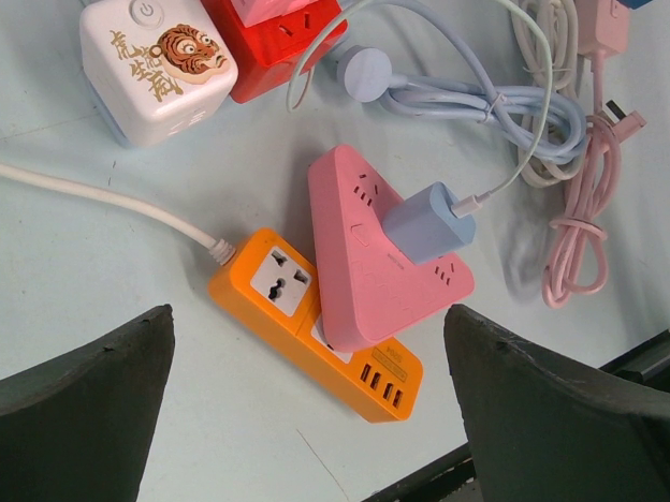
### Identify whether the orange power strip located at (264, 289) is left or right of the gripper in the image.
left

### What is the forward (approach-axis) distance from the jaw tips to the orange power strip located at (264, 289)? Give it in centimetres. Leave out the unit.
8.3

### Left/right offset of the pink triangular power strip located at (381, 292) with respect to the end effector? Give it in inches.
right: 1.7

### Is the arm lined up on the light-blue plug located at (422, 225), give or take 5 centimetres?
No.

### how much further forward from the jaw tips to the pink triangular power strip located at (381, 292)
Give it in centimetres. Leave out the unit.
8.9

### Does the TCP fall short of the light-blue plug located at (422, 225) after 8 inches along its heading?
No.

